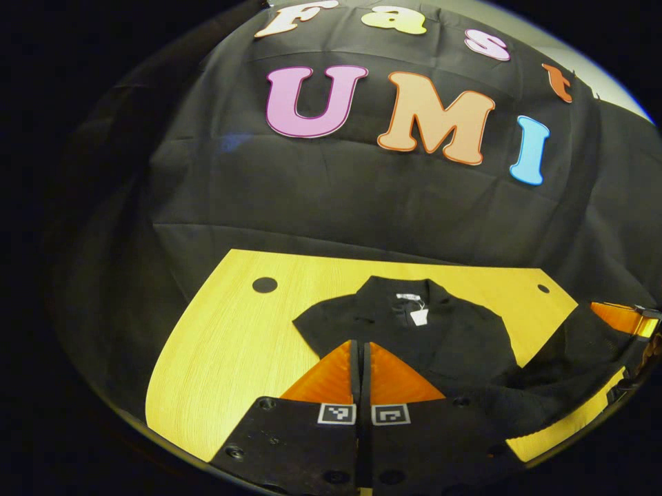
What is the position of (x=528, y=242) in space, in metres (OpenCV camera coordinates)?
(0.747, -0.026, 0.580)

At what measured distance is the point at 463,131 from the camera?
1.463ft

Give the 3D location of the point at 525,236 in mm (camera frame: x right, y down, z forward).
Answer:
(715, -53, 573)

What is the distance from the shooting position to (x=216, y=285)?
399 millimetres

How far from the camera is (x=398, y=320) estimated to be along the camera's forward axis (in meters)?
0.336

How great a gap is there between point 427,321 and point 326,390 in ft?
1.033

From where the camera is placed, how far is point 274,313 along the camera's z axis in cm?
35.0

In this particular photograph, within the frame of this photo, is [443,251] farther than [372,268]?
Yes

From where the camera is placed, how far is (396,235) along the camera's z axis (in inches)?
24.92

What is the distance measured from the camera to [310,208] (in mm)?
622

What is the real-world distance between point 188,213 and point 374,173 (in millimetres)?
628

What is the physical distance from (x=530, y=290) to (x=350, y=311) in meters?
0.555

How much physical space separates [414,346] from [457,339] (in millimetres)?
82

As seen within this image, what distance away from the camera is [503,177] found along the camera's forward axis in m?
0.487

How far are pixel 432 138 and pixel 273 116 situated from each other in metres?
0.457

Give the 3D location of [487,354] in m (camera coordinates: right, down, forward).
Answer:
(0.243, 0.199, 0.244)

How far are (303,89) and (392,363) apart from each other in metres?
0.704

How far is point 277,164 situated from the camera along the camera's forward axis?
1.882ft

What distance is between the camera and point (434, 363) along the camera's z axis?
0.246 metres

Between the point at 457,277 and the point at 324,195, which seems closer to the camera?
the point at 457,277

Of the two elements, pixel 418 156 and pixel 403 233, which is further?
pixel 403 233
